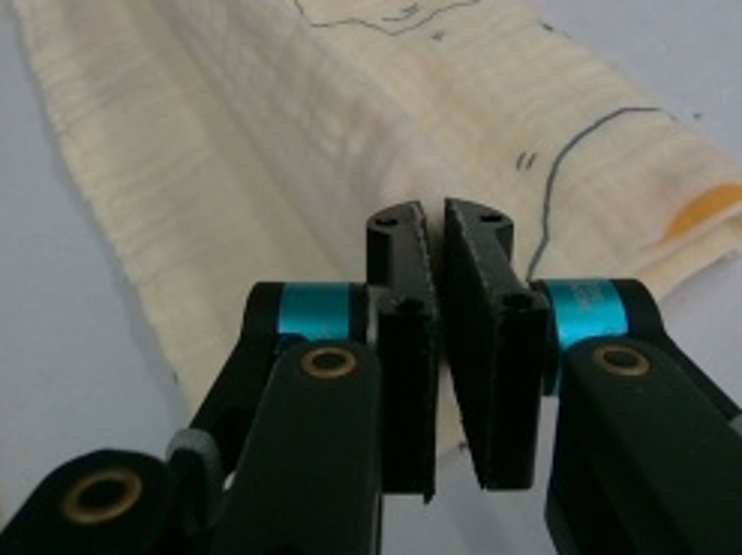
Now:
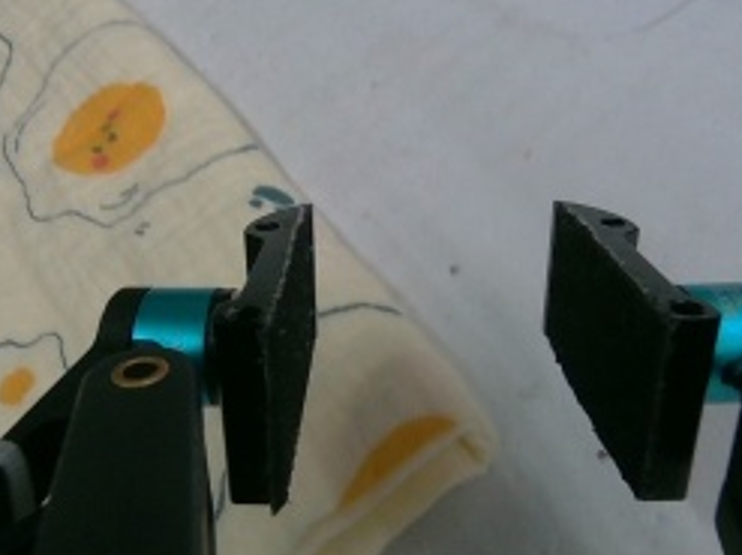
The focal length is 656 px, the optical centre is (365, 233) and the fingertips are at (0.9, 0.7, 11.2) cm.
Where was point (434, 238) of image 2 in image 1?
[677, 90]
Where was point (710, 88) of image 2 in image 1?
out of view
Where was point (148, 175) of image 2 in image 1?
out of view
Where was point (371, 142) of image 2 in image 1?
[613, 12]
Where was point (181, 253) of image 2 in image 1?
[480, 57]
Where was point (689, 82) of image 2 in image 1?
out of view
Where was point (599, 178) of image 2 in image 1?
out of view
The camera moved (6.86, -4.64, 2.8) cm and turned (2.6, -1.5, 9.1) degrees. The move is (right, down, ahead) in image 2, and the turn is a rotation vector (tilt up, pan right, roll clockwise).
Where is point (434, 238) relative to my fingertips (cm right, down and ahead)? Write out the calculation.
Match in image 1: (677, 90)
Lens distortion: small
Without the rotation = (677, 90) rotated by (-2.6, 1.5, -9.1) degrees = (670, 70)
Shift in x = 670 - 434 = 236 px
Pixels from centre = 670 - 365 = 305 px
Depth = (focal length · move right - pixels from centre · move ahead) / shift = (656 · 6.86 - 305 · 2.8) / 236 = (4500.16 - 854) / 236 = 3646.16 / 236 = 15.4 cm
Right of the camera = (x - centre x) · depth / focal length = (434 - 365) · 15.4 / 656 = 1.6 cm
Down from the camera = (y - centre y) · depth / focal length = (238 - 233) · 15.4 / 656 = 0.1 cm
Offset = (right, down, depth) - fingertips = (1.6, 0.1, 15.4) - (0.9, 0.7, 11.2) = (0.7, -0.6, 4.2) cm
Between the fingers? no
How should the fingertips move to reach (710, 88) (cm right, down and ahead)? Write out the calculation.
Match in image 1: out of view, so can't triangulate
Depth by eye ≈ 15.5 cm
Right of the camera = (x - centre x) · depth / focal length = (710 - 365) · 15.5 / 656 = 8.2 cm
Down from the camera = (y - centre y) · depth / focal length = (88 - 233) · 15.5 / 656 = -3.4 cm
Offset = (right, down, depth) - fingertips = (8.2, -3.4, 15.5) - (0.9, 0.7, 11.2) = (7.3, -4.1, 4.3) cm
Between the fingers? no
